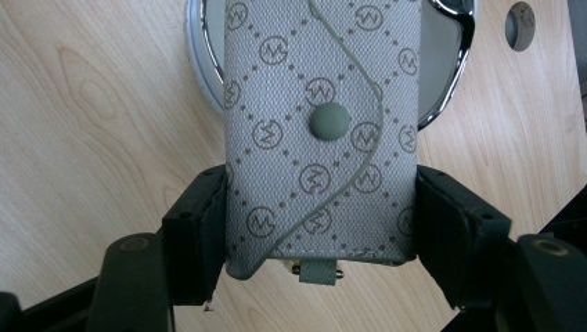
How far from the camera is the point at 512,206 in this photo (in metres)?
0.35

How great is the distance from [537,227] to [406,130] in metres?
0.41

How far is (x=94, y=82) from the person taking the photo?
0.18 m

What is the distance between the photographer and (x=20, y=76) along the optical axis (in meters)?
0.16

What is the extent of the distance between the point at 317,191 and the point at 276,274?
0.18 metres

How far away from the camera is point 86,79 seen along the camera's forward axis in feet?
0.57

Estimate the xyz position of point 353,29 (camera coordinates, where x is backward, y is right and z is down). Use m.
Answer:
(-0.081, 0.016, -0.037)

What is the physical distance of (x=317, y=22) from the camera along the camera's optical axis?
0.266ft

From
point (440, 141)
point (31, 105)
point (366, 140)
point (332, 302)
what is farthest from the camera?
point (440, 141)

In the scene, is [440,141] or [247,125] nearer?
[247,125]

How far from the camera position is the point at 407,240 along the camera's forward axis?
3.37 inches

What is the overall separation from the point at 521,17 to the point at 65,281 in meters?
0.47

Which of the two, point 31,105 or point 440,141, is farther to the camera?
point 440,141

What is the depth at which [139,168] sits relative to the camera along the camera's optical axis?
19.2cm

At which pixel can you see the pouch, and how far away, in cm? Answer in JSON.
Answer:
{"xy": [321, 125], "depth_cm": 8.0}

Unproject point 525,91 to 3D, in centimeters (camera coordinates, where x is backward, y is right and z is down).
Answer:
(-33.2, 25.8, -8.2)

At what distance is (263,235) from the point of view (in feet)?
0.28
